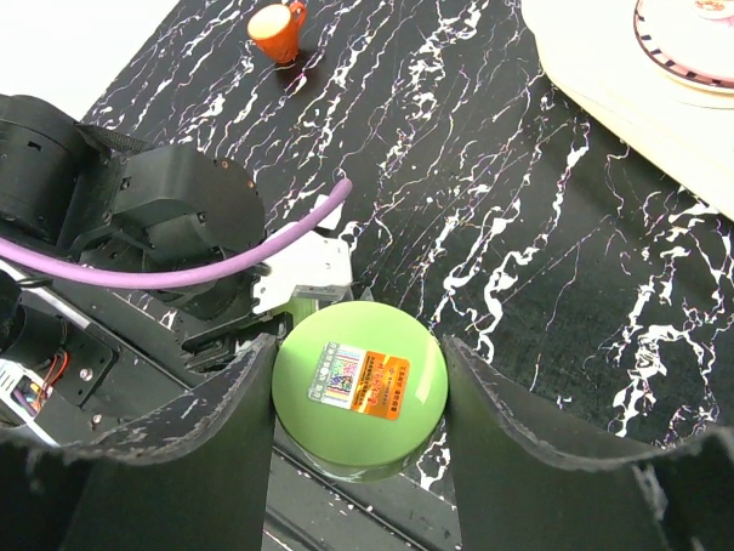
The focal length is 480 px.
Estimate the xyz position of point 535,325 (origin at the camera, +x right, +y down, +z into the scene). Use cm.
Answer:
(15.2, 4.5, 42.7)

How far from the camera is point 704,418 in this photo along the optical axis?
36.3 centimetres

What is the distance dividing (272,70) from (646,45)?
463 millimetres

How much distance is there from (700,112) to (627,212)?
128mm

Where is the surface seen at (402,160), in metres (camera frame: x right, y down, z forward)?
(0.040, -0.131, 0.543)

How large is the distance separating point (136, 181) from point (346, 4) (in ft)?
1.835

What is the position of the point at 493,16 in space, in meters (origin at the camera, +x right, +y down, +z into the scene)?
(0.160, -0.328, 0.597)

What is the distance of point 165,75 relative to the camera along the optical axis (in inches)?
28.89

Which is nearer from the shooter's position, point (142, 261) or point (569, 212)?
point (142, 261)

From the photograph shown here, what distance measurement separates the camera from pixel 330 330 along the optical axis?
13.8cm

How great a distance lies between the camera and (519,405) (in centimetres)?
9.1

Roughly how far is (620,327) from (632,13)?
0.350 metres

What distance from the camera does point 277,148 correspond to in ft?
1.982

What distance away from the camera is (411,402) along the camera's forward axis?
12.6 cm

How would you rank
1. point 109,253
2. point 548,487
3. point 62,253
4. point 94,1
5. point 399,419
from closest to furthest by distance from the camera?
point 548,487 < point 399,419 < point 62,253 < point 109,253 < point 94,1

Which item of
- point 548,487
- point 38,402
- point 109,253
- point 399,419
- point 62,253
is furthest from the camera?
point 38,402

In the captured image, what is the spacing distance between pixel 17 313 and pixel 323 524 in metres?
0.398

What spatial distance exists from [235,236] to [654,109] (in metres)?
0.433

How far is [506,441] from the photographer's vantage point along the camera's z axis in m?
0.081

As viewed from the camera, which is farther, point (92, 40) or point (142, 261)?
point (92, 40)

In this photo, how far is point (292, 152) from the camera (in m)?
0.594

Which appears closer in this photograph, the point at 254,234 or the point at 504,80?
the point at 254,234

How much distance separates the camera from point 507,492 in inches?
3.25
